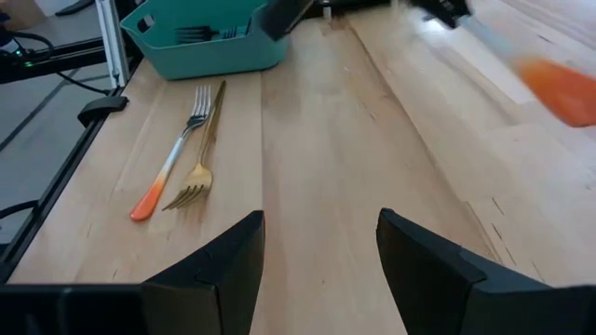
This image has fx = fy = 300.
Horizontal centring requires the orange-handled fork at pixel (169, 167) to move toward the right.
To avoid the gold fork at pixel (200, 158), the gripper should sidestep right.
